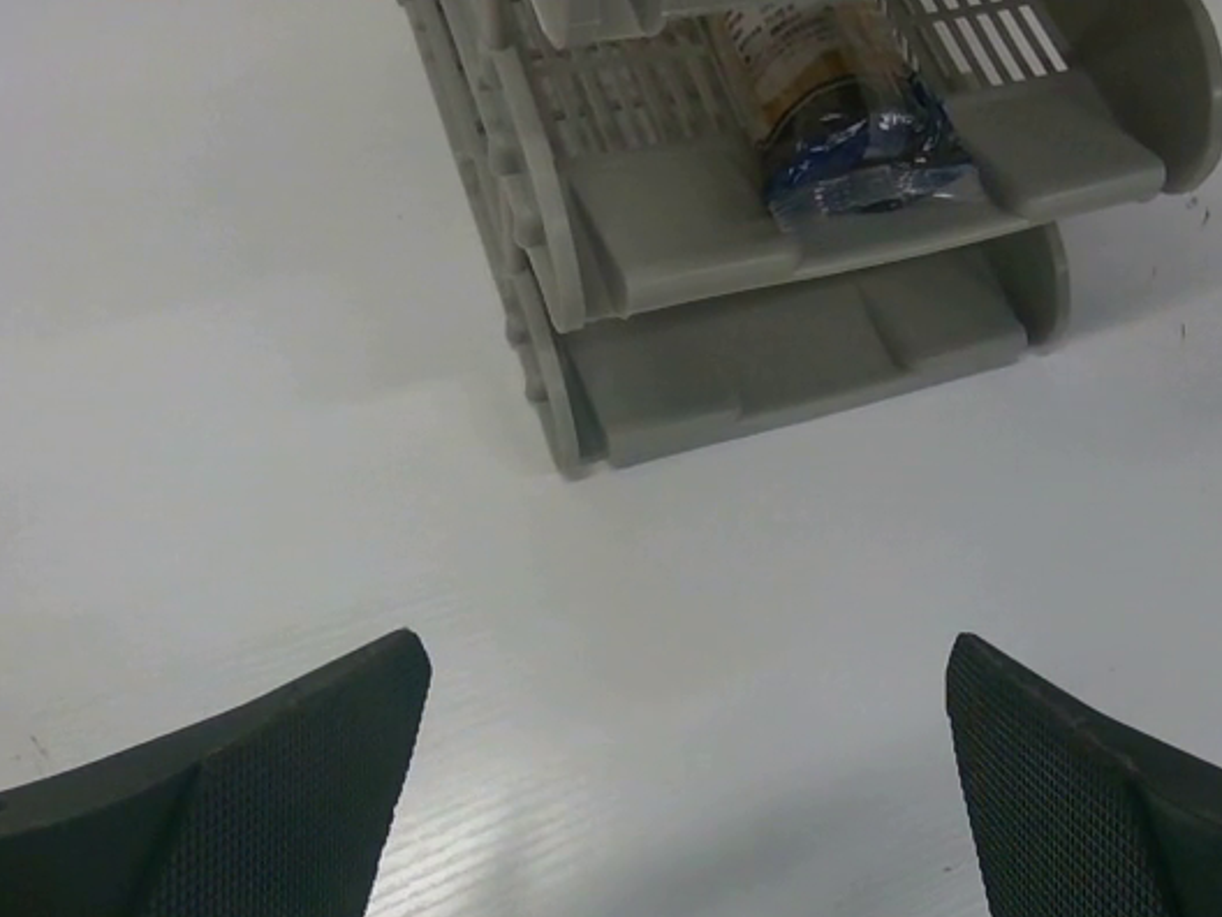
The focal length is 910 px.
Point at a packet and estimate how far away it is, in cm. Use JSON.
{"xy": [848, 128], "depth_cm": 28.0}
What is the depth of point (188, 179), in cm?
40.4
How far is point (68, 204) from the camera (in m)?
0.391
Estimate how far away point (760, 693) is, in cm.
36.0
